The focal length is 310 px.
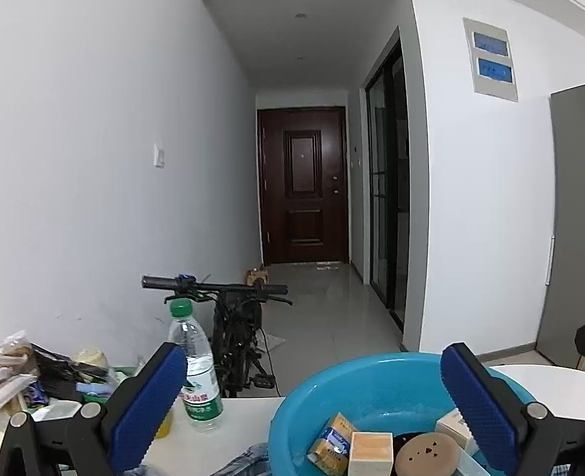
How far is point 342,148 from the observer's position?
405.4 cm

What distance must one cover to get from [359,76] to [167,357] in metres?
3.534

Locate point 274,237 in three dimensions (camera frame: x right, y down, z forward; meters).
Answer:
(-0.249, -0.008, 4.316)

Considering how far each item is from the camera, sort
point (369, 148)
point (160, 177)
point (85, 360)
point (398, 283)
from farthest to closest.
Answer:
point (369, 148) → point (398, 283) → point (160, 177) → point (85, 360)

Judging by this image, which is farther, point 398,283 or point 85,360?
point 398,283

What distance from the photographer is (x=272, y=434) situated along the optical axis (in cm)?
28.7

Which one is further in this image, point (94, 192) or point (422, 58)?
point (422, 58)

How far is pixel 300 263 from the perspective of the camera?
435.0cm

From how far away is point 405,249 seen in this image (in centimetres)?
232.7

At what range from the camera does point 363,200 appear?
3269 millimetres

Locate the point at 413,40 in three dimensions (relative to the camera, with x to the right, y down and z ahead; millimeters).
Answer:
(660, -1138, 1369)

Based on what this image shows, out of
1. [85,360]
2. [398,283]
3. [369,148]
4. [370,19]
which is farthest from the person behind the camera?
[369,148]

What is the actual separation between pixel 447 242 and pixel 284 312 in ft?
5.361

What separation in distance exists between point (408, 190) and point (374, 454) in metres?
2.103

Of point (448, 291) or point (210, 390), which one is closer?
point (210, 390)

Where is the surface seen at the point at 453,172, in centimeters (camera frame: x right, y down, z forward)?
(83.2, -35.1, 140.8)

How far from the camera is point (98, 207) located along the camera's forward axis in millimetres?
790

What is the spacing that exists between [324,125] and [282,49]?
5.035 ft

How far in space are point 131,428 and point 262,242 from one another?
429.8 centimetres

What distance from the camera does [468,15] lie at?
4.004ft

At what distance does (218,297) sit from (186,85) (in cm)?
125.1

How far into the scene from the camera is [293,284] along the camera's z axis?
135.90 inches

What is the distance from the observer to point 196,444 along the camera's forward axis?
0.373 m
